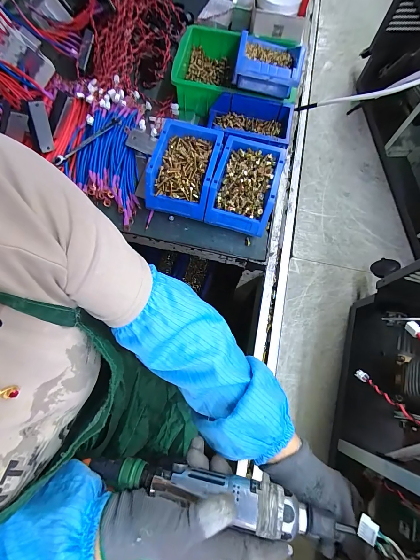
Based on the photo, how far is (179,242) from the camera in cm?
47.0

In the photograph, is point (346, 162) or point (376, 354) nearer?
point (376, 354)

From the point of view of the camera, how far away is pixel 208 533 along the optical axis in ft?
0.738

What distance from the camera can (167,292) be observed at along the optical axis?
0.277 metres

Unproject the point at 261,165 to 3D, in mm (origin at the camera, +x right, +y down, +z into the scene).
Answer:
(90, -200, 462)

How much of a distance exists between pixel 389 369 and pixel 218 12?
819 millimetres

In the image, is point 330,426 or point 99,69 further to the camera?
point 99,69

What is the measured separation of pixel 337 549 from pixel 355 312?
1.013 ft

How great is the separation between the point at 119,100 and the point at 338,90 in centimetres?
53.2

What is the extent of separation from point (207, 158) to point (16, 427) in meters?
0.440

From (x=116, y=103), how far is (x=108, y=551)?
68.0 cm

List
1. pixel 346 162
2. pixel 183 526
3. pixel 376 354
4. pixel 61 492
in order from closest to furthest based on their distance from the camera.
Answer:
pixel 183 526 < pixel 61 492 < pixel 376 354 < pixel 346 162

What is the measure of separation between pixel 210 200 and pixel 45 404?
0.354 meters

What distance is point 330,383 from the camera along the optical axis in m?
0.422

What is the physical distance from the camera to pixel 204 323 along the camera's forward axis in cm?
29.8

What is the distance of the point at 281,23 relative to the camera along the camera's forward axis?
1.730 feet

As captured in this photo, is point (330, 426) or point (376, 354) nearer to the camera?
point (330, 426)

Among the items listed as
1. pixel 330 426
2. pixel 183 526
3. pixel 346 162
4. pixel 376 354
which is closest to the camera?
pixel 183 526

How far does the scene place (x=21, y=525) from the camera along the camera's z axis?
246 millimetres

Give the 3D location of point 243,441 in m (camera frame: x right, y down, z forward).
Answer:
(0.035, 0.169, 0.277)

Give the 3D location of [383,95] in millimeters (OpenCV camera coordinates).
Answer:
(307, -327, 468)

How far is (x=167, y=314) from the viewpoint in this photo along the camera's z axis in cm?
26.6

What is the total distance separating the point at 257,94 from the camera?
19.26 inches
